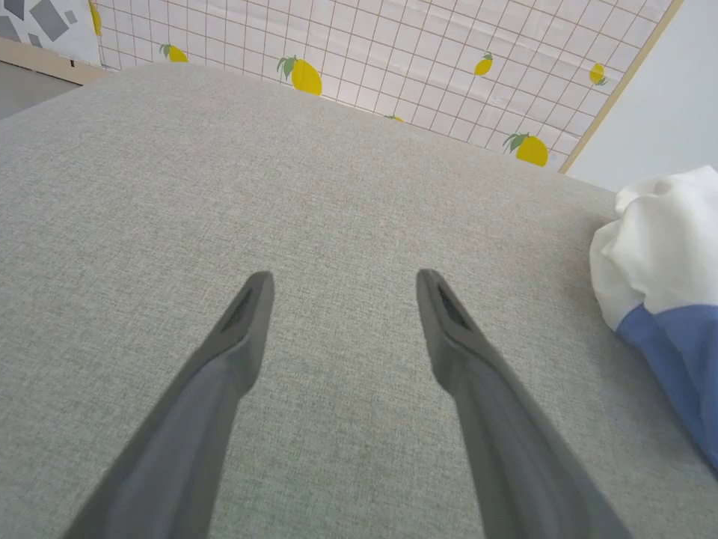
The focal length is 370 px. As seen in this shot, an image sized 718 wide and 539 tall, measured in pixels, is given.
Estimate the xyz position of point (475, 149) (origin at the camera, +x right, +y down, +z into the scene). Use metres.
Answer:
(0.132, -0.139, 0.425)

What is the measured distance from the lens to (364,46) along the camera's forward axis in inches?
32.07

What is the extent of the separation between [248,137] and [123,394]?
0.222 meters

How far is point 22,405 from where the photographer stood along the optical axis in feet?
0.439

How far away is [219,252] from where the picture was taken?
8.04 inches

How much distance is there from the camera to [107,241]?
7.54 inches

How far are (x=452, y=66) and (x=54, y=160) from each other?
0.819 meters

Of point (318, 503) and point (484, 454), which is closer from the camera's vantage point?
point (484, 454)

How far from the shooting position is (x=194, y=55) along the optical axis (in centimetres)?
86.4

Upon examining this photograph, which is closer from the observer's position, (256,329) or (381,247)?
(256,329)

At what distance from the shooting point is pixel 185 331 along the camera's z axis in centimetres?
17.0

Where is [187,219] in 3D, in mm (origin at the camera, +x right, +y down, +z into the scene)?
(-105, -31, 216)

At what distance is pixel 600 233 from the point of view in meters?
0.247

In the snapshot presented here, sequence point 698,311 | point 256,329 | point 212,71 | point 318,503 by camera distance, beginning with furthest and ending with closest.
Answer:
1. point 212,71
2. point 698,311
3. point 318,503
4. point 256,329

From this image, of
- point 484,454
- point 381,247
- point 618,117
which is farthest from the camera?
point 618,117

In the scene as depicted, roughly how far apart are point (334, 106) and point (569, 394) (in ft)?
1.165

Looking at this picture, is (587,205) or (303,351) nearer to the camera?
(303,351)

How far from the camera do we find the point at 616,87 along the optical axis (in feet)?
2.614

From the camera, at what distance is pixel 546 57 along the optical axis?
2.564ft

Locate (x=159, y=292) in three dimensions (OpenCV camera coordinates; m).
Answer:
(-0.102, 0.011, 0.179)

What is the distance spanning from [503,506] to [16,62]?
1.496m

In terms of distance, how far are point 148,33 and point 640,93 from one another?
4.136 feet

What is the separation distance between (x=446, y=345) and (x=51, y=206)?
0.779ft
